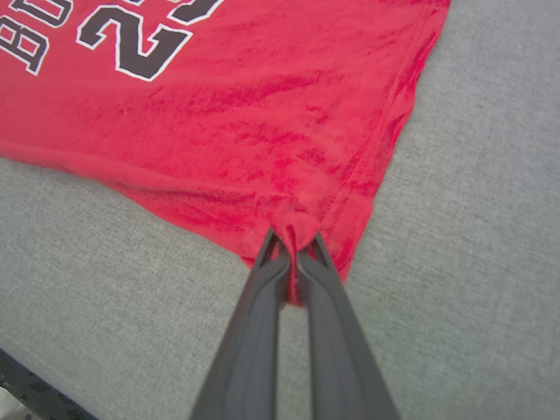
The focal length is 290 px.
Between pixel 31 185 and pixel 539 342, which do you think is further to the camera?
pixel 31 185

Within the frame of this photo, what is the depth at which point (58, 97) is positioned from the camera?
0.177 metres

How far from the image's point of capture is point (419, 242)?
0.470 ft

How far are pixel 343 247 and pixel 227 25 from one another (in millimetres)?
161

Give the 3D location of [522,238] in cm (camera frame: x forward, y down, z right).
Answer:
(14.2, 1.5, 12.5)

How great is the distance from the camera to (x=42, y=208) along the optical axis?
162mm

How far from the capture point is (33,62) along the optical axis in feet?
0.621

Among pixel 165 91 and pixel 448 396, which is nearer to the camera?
pixel 448 396

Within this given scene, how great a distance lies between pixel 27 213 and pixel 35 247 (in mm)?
22

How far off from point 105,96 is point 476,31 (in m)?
0.251

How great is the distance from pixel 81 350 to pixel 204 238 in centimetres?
8.2

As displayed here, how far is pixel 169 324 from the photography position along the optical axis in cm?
14.2

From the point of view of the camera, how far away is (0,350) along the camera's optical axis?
148 mm

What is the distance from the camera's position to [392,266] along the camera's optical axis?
141mm

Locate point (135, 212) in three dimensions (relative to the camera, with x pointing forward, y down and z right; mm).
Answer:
(157, 1, -79)

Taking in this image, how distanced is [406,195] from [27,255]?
208 mm

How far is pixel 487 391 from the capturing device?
12.4cm

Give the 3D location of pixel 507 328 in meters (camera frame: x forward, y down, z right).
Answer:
(0.130, 0.057, 0.108)

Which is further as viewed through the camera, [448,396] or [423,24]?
[423,24]

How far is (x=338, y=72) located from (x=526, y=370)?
0.602 ft

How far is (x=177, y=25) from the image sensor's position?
189mm
